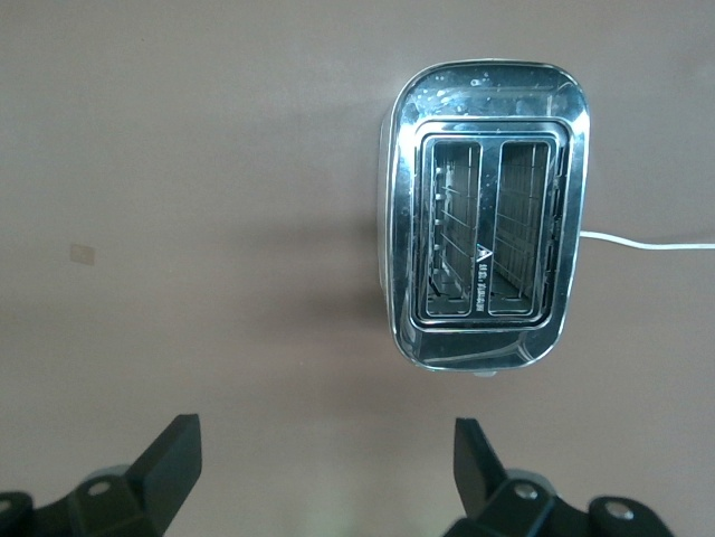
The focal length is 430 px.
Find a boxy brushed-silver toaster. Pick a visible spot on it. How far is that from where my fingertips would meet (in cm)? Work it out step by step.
Where the fingertips would meet: pixel (331, 427), depth ≈ 16.4 cm
Boxy brushed-silver toaster: pixel (485, 139), depth ≈ 32.4 cm
Forward = object depth - fingertip depth = 32.4 - 16.4 = 16.0 cm
Right of the fingertips ≈ 10.5 cm
Down from the fingertips ≈ -15.8 cm
Straight-line distance = sqrt(forward^2 + right^2 + down^2) = sqrt(16.0^2 + 10.5^2 + (-15.8)^2) = 24.8 cm
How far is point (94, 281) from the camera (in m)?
0.54
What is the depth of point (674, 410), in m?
0.59
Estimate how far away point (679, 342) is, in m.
0.57
